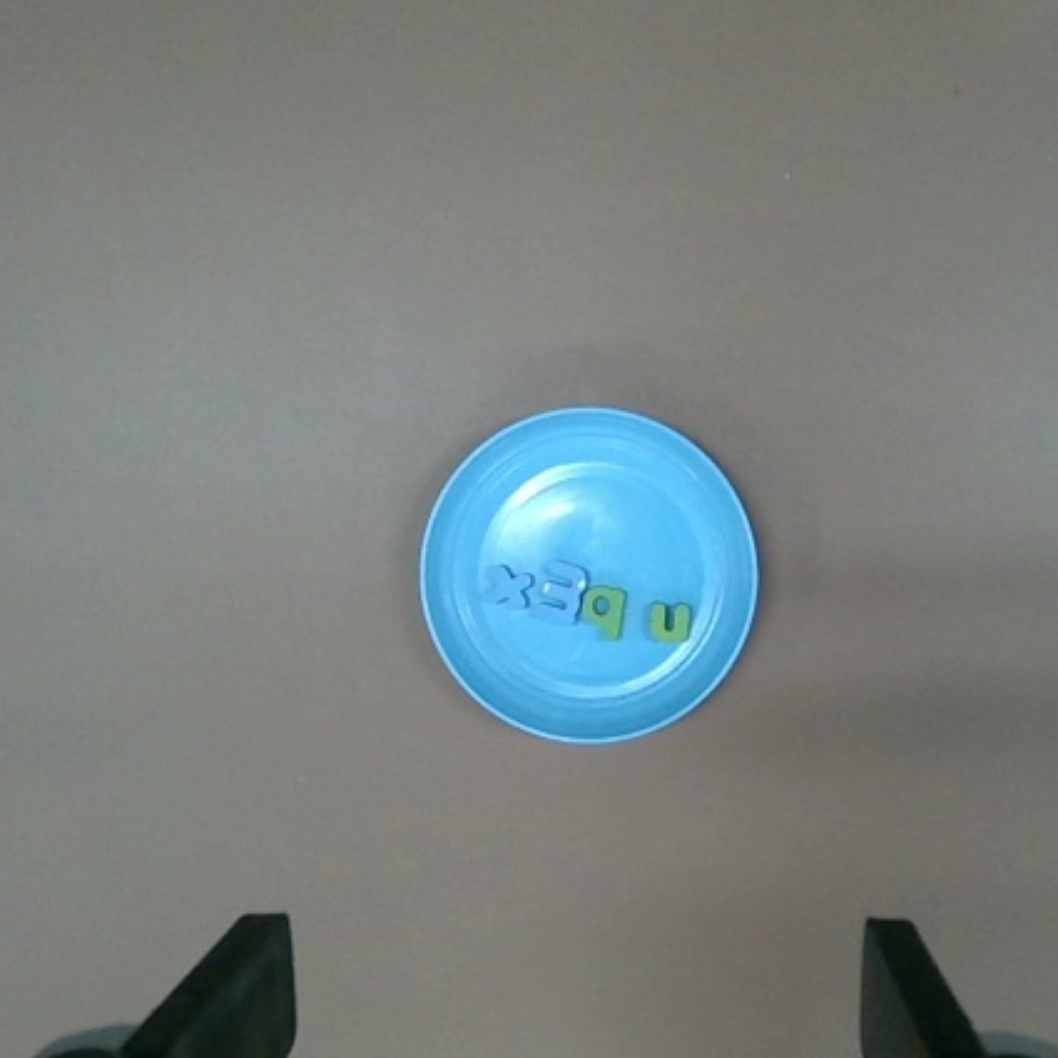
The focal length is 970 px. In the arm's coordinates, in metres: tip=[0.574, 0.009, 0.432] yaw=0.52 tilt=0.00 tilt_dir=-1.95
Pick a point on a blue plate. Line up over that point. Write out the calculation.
Blue plate: pixel (588, 558)
Spot straight below the gripper: (623, 646)
Error right in the picture ≈ -0.020 m
Error up in the picture ≈ 0.054 m
Picture right, in the arm's axes = (cos(yaw), sin(yaw)) = (cos(0.52), sin(0.52)) = (0.868, 0.497)
Picture up, in the arm's axes = (-sin(yaw), cos(yaw)) = (-0.497, 0.868)
Move = error right × picture right + error up × picture up = -0.020 × (0.868, 0.497) + 0.054 × (-0.497, 0.868) = (-0.044, 0.037) m
New position = tip + move = (0.574, 0.009) + (-0.044, 0.037) = (0.530, 0.046) m
Length of the move = √((-0.044)² + 0.037²) = 0.057 m
Lined up already (within 0.02 m)? 0.057 ≥ 0.02, so no
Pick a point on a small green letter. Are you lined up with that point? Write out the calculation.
Small green letter: pixel (606, 603)
Spot straight below the gripper: (623, 646)
Error right in the picture ≈ -0.010 m
Error up in the picture ≈ 0.027 m
Picture right, in the arm's axes = (cos(yaw), sin(yaw)) = (cos(0.52), sin(0.52)) = (0.868, 0.497)
Picture up, in the arm's axes = (-sin(yaw), cos(yaw)) = (-0.497, 0.868)
Move = error right × picture right + error up × picture up = -0.010 × (0.868, 0.497) + 0.027 × (-0.497, 0.868) = (-0.022, 0.018) m
New position = tip + move = (0.574, 0.009) + (-0.022, 0.018) = (0.552, 0.027) m
Length of the move = √((-0.022)² + 0.018²) = 0.028 m
Lined up (within 0.02 m)? 0.028 ≥ 0.02, so no
